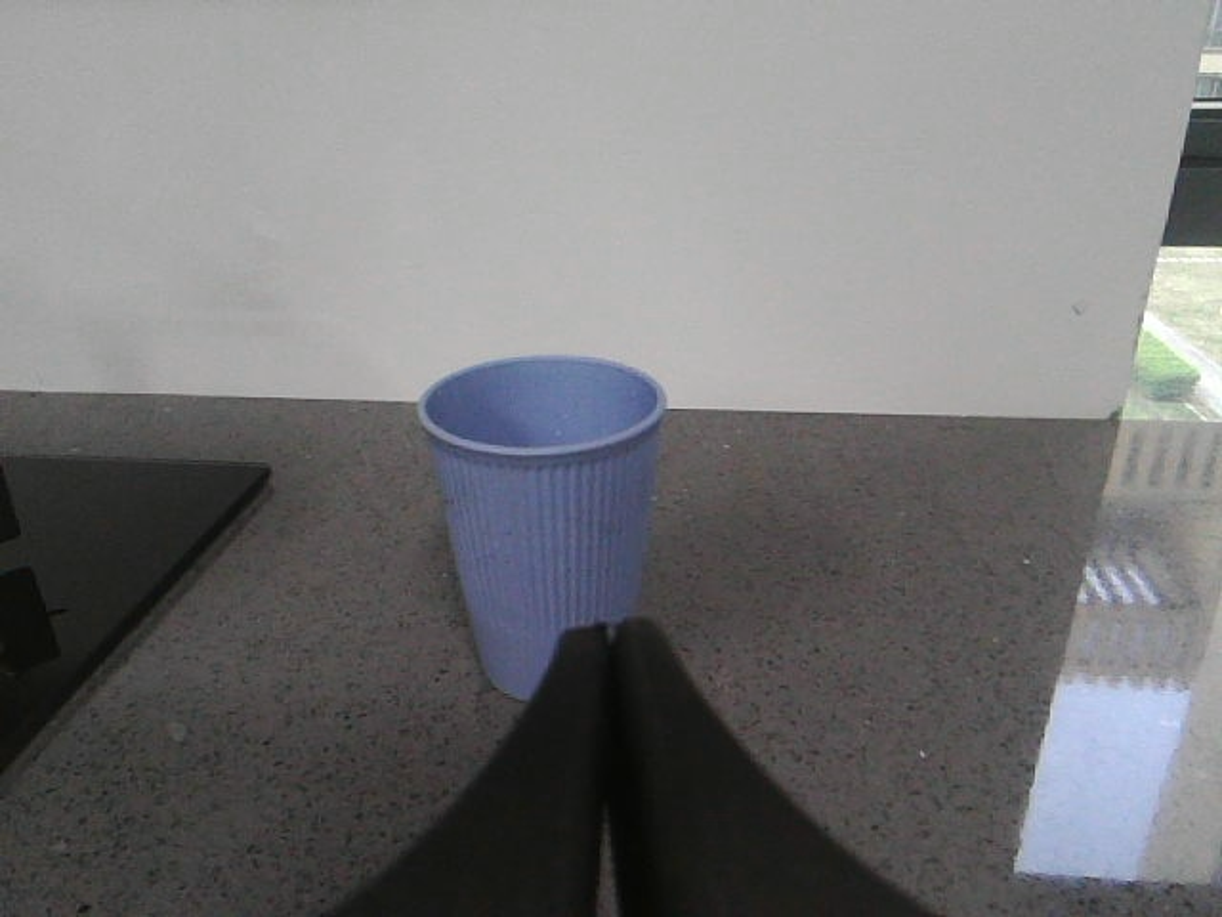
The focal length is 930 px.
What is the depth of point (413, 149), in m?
0.520
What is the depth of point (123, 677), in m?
0.348
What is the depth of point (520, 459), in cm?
27.2
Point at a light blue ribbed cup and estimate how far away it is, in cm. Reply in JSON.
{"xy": [554, 507], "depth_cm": 28.1}
